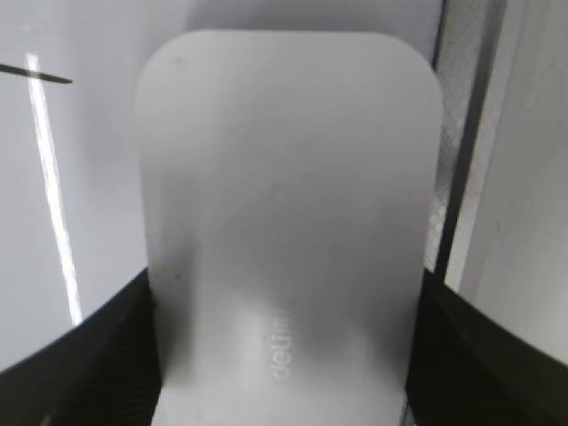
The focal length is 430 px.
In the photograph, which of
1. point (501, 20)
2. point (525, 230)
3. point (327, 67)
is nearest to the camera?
point (327, 67)

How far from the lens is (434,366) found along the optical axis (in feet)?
0.288

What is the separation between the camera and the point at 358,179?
3.71 inches

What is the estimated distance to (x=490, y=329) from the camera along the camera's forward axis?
8.2cm

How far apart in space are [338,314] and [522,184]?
0.225 feet

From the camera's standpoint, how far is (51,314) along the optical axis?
157 millimetres

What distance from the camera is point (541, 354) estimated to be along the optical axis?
74 mm

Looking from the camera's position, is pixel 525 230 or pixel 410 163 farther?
pixel 525 230

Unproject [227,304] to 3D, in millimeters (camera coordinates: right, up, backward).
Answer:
(-14, -25, -103)

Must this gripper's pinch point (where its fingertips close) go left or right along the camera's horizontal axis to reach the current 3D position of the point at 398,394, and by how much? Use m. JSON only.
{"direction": "right", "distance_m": 0.029}

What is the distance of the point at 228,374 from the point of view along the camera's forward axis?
108 millimetres

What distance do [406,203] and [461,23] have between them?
0.051m

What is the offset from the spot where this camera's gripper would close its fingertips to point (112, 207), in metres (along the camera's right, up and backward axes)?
(-0.053, 0.022, -0.016)

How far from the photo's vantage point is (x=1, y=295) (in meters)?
0.157

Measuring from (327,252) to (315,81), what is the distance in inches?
1.48

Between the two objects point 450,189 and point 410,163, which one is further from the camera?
point 450,189

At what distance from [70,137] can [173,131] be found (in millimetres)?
54

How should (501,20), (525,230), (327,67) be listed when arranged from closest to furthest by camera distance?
(327,67) < (501,20) < (525,230)

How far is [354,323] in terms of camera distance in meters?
0.103

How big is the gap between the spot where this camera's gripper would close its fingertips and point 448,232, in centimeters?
5.5

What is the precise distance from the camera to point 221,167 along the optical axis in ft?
0.310

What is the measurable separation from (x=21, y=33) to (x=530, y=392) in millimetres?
141

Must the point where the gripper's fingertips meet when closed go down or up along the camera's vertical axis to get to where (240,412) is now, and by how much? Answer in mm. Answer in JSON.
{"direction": "down", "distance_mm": 28}

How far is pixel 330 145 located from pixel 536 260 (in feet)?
0.284

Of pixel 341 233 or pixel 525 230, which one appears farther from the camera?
pixel 525 230

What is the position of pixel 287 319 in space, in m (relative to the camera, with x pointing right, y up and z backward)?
(0.000, -0.029, -0.103)

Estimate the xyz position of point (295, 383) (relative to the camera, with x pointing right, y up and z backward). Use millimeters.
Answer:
(2, -46, -108)
